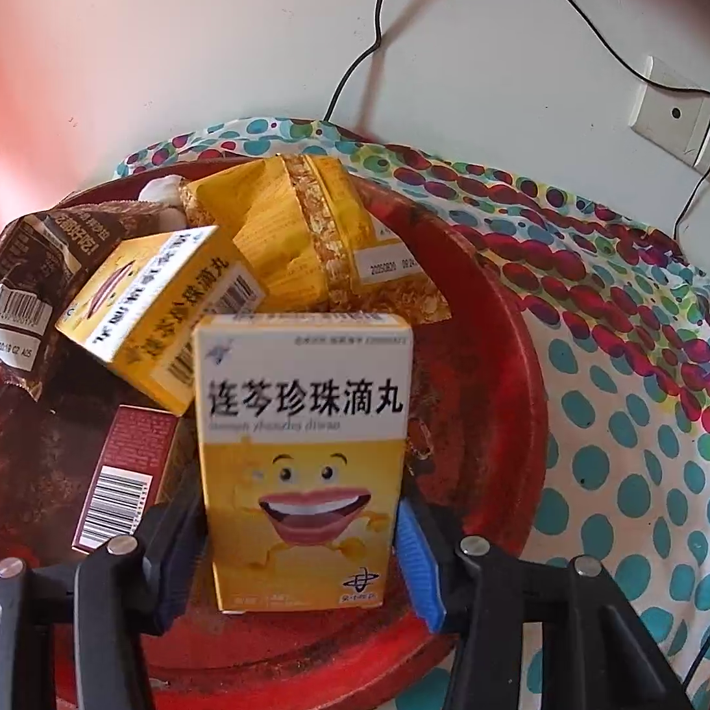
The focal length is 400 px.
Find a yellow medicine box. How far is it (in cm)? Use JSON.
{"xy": [304, 465], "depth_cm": 9.1}
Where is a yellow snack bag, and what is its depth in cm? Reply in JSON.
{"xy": [297, 237], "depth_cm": 16.1}
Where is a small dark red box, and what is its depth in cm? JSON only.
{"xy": [123, 477], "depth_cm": 13.1}
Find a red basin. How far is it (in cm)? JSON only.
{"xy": [511, 432], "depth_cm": 15.0}
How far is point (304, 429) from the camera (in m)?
0.09
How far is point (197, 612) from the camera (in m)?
0.13
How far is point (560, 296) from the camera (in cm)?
24.3
